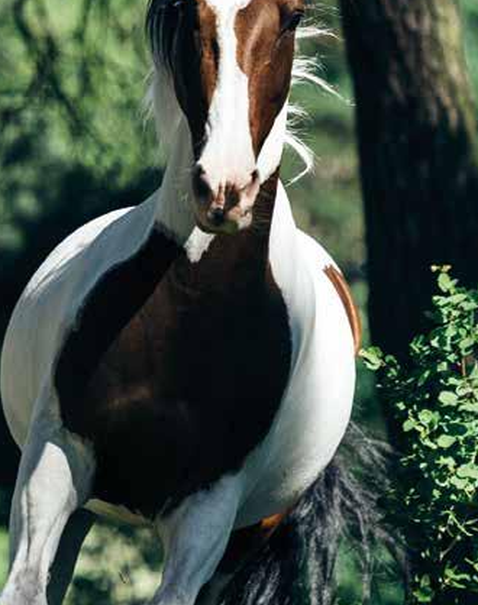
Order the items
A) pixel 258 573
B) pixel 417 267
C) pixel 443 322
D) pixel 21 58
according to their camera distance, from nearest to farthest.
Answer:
pixel 443 322 → pixel 258 573 → pixel 417 267 → pixel 21 58

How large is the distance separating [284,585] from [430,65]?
520 cm

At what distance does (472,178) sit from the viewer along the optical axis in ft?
54.1

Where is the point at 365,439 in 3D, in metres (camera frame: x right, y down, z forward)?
(0.49, 0.53, 12.29)

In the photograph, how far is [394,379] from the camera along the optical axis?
361 inches

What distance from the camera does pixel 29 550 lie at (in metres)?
8.75

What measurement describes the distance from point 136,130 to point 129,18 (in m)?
5.48

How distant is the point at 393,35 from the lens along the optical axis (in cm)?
1622

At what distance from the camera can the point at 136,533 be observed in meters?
23.0

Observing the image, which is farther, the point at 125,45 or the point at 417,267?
the point at 125,45

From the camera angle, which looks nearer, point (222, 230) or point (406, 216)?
point (222, 230)

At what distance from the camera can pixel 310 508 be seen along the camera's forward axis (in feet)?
38.3

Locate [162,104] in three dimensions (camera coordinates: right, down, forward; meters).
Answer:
(-0.21, -0.55, 8.88)

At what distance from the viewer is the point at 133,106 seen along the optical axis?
22.5 metres

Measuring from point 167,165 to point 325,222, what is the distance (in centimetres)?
4093

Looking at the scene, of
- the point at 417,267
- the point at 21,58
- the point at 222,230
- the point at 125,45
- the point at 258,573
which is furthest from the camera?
the point at 21,58

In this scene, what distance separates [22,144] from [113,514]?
14987 millimetres

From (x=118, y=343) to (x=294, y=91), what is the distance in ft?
118

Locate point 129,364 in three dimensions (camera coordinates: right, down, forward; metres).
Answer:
(-0.30, 0.17, 8.64)

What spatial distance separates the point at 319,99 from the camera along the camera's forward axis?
5422 centimetres

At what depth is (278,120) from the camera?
28.6 ft

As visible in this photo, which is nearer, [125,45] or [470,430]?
[470,430]

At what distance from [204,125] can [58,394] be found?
4.19 ft
